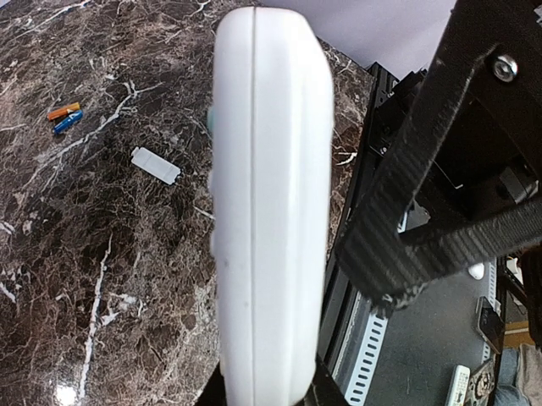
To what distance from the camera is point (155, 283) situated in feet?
0.901

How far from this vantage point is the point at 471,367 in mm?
410

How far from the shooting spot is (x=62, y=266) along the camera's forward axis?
0.785ft

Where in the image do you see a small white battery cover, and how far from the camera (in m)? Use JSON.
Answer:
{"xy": [157, 165], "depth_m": 0.317}

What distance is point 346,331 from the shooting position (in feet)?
1.105

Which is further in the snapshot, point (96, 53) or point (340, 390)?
point (96, 53)

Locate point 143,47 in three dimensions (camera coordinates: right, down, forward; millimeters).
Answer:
(-183, -238, 371)

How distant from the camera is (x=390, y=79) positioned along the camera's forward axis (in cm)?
63.0

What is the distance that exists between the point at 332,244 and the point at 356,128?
230 mm

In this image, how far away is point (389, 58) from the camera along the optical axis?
2.005 feet

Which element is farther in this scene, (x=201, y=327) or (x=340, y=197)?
(x=340, y=197)

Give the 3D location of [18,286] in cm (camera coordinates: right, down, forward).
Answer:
(-24.7, 8.3, 21.1)

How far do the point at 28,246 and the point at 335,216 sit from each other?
15.08 inches

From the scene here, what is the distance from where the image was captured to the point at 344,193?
0.419m

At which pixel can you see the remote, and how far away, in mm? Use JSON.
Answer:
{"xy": [267, 204], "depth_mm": 41}

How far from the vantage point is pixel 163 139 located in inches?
13.14

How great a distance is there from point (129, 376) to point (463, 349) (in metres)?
0.558

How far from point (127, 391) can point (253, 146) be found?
296 mm

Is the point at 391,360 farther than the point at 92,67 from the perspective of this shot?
Yes
